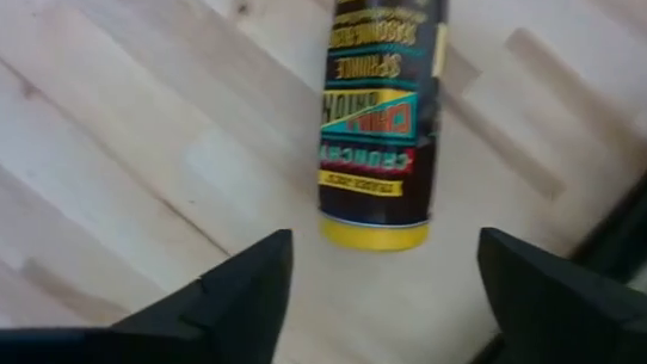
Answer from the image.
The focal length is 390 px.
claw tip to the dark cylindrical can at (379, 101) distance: 6 centimeters
